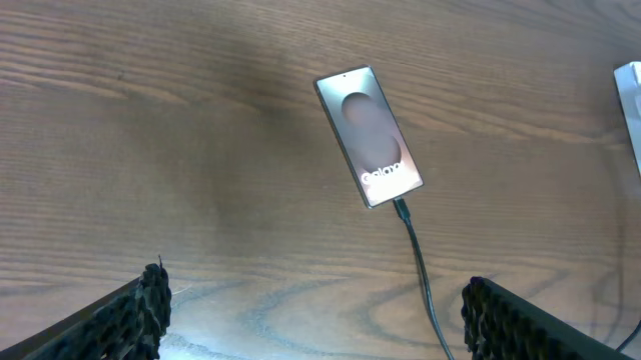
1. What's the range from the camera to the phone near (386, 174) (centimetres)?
The phone near (386, 174) sits about 37.6 centimetres away.
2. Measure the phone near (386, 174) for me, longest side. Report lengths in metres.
0.160 metres, roughly.
